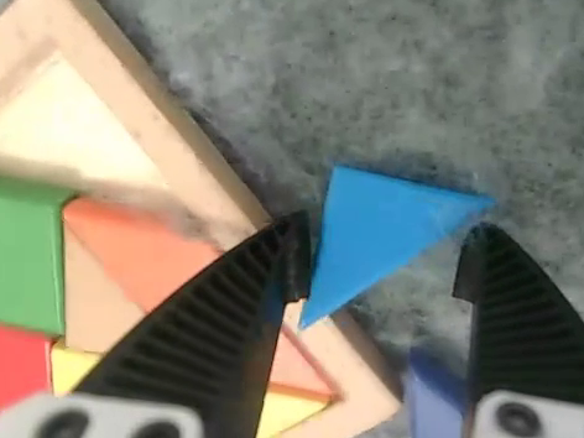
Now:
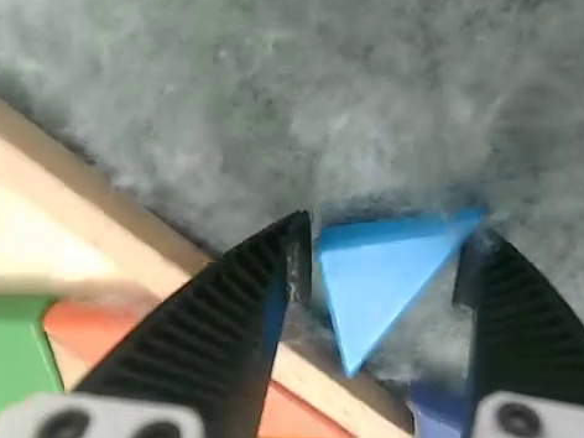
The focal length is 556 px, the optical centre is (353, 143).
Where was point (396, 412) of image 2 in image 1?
[388, 375]
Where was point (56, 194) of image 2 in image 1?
[113, 81]
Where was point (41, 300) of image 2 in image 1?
[67, 192]
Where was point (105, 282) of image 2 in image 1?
[133, 187]
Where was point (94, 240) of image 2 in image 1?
[137, 136]
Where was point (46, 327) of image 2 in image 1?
[65, 215]
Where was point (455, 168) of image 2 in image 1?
[497, 130]
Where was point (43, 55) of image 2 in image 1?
out of view
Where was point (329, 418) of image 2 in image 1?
[322, 370]
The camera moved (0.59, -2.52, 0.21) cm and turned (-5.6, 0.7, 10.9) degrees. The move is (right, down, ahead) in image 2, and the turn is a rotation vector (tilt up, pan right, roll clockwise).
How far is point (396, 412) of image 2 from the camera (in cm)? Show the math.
Match in image 1: (388, 375)
Lens distortion: small
Corrected for the turn = (388, 375) rotated by (5.6, -0.7, -10.9) degrees = (417, 304)
Shift in y = 304 − 412 = -108 px
Pixels from centre = 304 − 143 = 161 px
Depth = (focal length × move down − pixels from centre × move ahead) ÷ shift = (556 × (-2.52) − 161 × 0.21) ÷ (-108) = (-1401.12 − 33.81) ÷ (-108) = -1434.93 ÷ (-108) = 13.3 cm
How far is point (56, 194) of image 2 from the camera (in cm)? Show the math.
Match in image 1: (113, 81)
Lens distortion: small
Corrected for the turn = (113, 81) rotated by (5.6, -0.7, -10.9) degrees = (89, 73)
Shift in y = 73 − 194 = -121 px
Pixels from centre = 73 − 143 = -70 px
Depth = (focal length × move down − pixels from centre × move ahead) ÷ shift = (556 × (-2.52) − (-70) × 0.21) ÷ (-121) = (-1401.12 − (-14.7)) ÷ (-121) = -1386.42 ÷ (-121) = 11.5 cm
